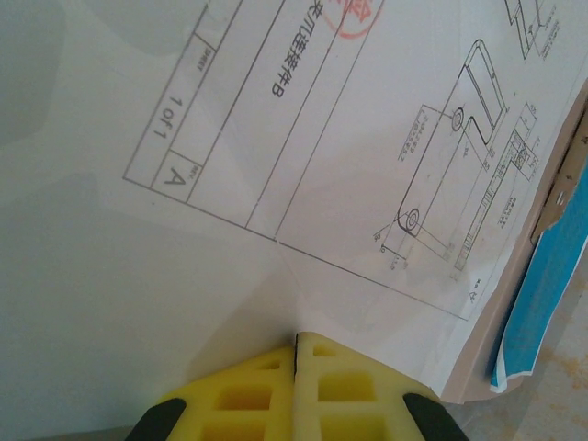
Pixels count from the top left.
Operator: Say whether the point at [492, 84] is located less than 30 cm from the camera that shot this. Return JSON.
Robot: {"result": true}
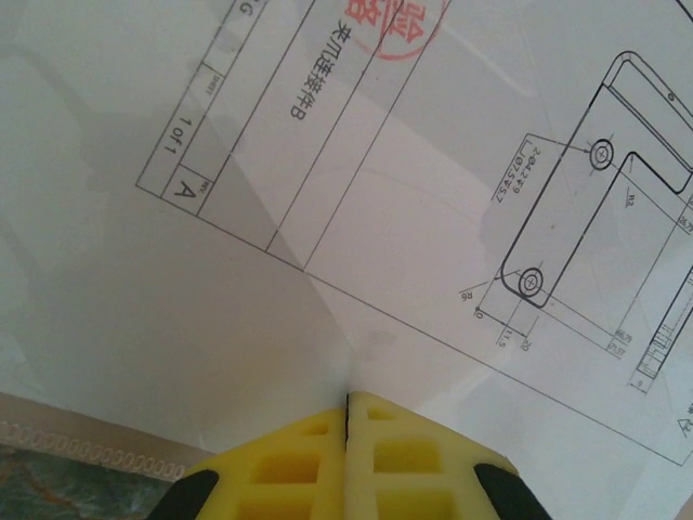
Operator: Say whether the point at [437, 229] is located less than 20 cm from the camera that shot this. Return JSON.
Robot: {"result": true}
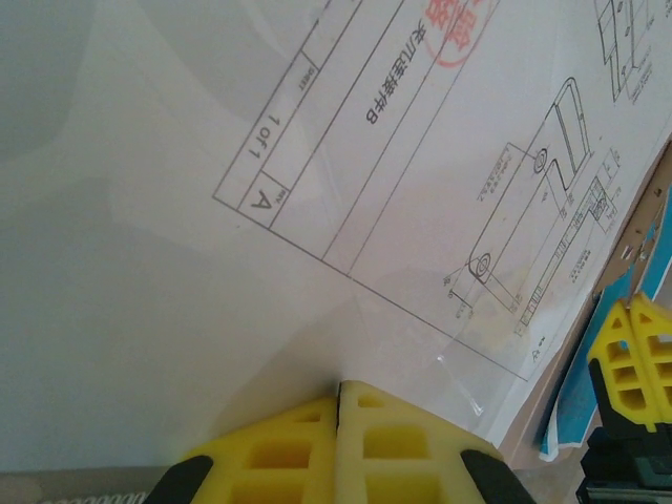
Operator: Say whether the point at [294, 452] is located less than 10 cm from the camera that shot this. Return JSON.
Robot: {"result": true}
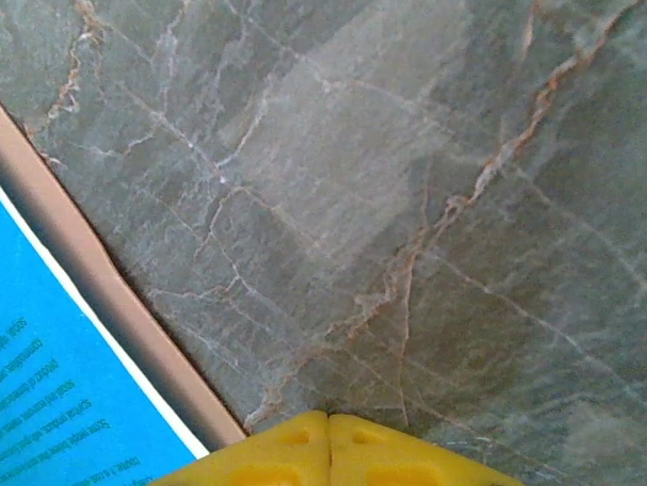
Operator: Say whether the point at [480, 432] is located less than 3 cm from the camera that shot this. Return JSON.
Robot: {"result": false}
